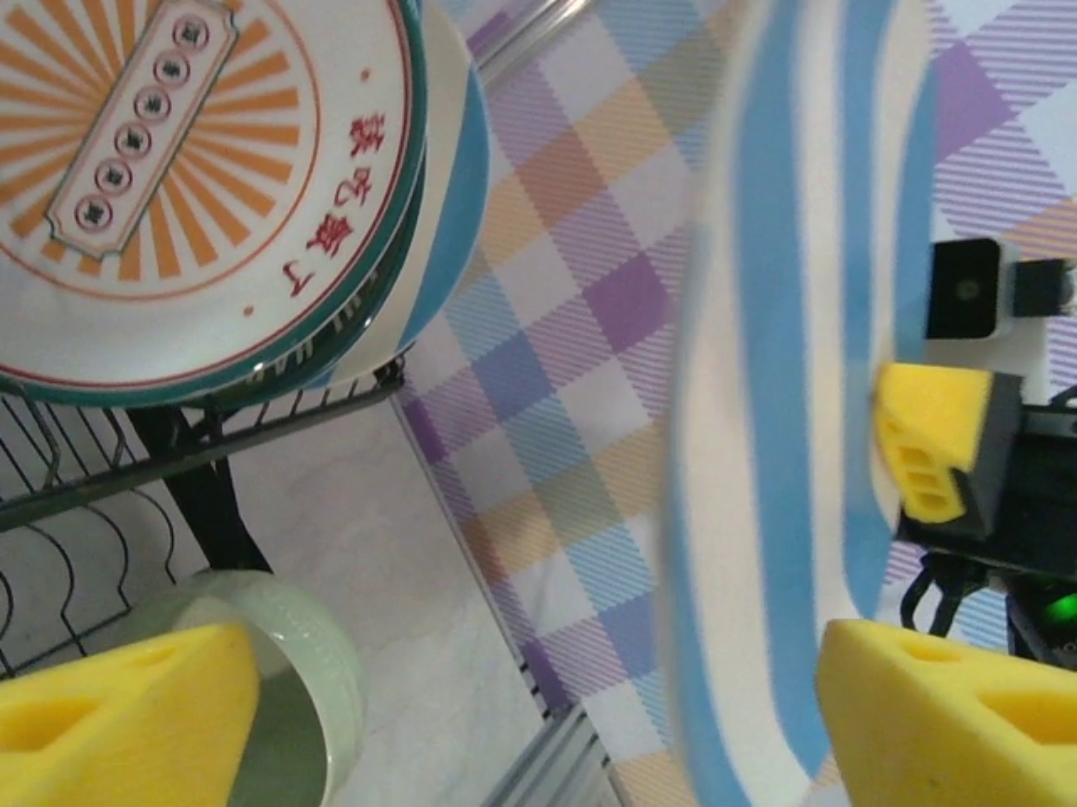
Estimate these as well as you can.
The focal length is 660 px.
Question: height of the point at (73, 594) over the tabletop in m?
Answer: ~0.02 meters

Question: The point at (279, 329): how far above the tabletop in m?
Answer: ~0.32 meters

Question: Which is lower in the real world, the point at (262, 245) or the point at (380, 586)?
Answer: the point at (380, 586)

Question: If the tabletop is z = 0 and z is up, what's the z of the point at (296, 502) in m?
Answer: ~0.00 meters

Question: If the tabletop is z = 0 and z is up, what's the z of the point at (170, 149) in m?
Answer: ~0.31 meters

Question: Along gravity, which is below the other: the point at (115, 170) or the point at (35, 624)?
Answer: the point at (35, 624)

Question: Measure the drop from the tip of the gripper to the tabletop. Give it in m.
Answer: ~0.40 meters

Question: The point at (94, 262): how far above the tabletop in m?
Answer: ~0.27 meters

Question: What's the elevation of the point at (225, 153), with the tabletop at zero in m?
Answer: ~0.32 meters

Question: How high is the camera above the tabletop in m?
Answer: ~0.45 meters

